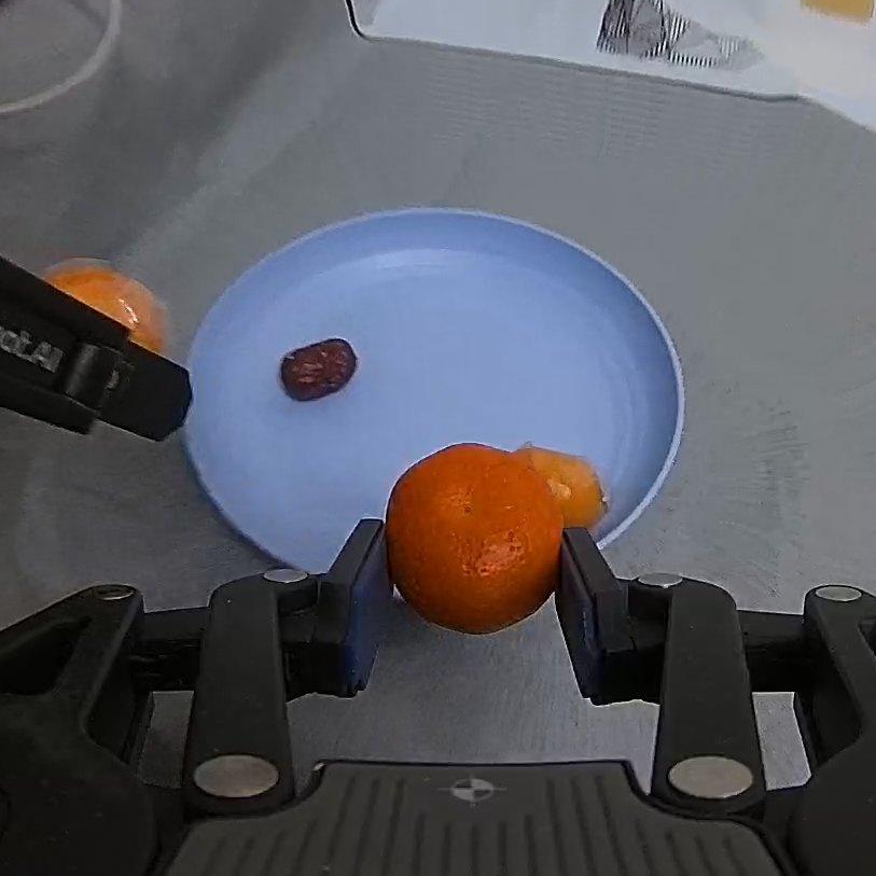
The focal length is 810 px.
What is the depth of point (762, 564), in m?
0.283
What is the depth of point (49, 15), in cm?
31.1
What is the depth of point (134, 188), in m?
0.381
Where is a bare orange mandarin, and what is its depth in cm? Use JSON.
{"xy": [475, 538], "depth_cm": 12.9}
